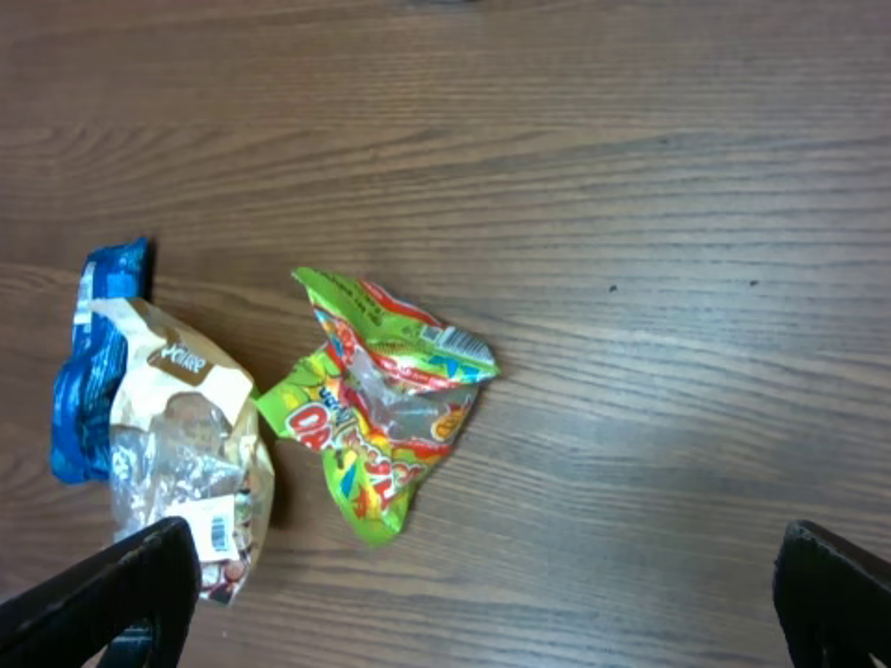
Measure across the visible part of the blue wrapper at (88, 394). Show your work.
True span ≈ 18.3 cm
Opposite edges: (70, 483), (119, 245)
Span in the image = √((119 − 70)² + (483 − 245)²) = 243 px
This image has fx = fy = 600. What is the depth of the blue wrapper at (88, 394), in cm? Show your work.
Distance = focal length × true span / span in the image = 600 × 18.3 / 243 = 45.2 cm
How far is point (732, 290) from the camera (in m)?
0.339
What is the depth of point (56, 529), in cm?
48.0
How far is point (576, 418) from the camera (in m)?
0.359
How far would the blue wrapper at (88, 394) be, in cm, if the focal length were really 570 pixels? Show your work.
Distance = focal length × true span / span in the image = 570 × 18.3 / 243 = 42.9 cm
